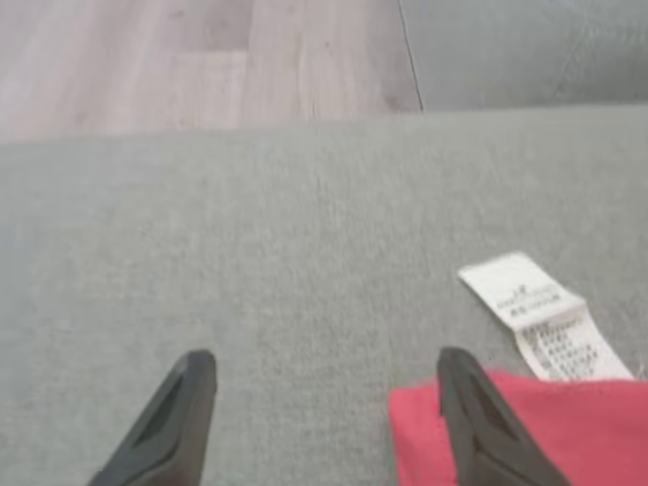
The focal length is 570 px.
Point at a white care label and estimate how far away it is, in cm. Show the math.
Position in the image: (540, 309)
Opposite edges: (499, 258), (592, 379)
Span in pixels = sqrt((592 - 499)^2 + (379 - 258)^2) = 153 px
Real span ≈ 5.4 cm
Depth = focal length * real span / span in pixels = 570 * 5.4 / 153 = 20.1 cm
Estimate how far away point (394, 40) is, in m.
1.006
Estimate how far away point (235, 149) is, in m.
0.262
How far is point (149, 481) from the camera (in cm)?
7.4
